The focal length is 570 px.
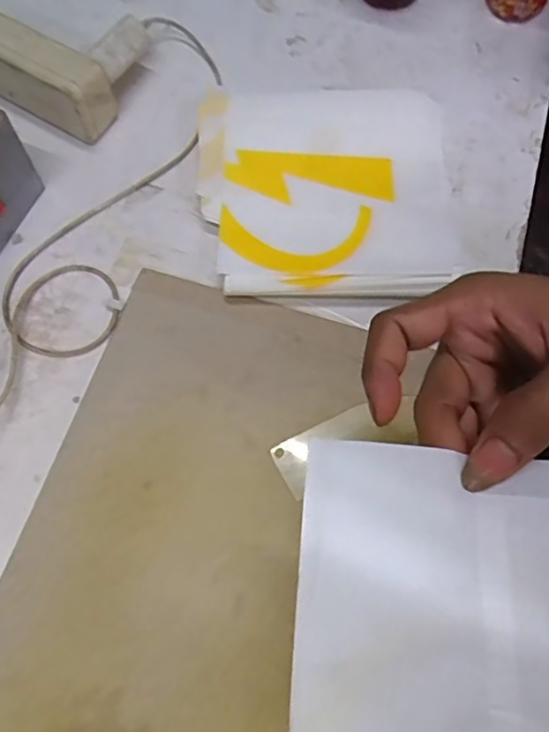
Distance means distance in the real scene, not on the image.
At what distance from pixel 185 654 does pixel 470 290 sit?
0.273 meters

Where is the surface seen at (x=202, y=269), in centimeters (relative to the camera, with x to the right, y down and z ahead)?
(-5.6, -7.5, 44.2)

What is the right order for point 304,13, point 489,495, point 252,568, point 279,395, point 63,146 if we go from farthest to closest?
point 304,13 > point 63,146 > point 279,395 > point 252,568 > point 489,495

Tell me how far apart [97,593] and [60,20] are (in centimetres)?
53.8

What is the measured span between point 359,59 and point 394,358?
1.377 feet

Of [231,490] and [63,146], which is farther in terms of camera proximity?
[63,146]

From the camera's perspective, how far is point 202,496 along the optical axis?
1.252ft

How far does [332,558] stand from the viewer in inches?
7.86

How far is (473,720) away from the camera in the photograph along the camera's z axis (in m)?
0.179

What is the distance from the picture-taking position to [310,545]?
0.201 metres

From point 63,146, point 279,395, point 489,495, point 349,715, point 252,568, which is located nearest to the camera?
point 349,715

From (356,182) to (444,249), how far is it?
3.48 inches

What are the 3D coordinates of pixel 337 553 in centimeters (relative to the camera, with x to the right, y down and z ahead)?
(2.2, 6.6, 20.1)

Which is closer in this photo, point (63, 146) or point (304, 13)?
point (63, 146)

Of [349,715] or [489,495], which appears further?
[489,495]

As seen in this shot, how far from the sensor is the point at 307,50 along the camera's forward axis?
0.536m

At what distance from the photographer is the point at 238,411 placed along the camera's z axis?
40.3cm

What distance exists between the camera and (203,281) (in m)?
0.438

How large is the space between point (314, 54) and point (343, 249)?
0.770ft

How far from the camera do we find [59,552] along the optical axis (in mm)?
366

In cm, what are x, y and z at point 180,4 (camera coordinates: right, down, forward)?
(-9.3, -35.6, 55.8)

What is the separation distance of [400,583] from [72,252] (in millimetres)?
365

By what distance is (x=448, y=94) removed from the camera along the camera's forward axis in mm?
508
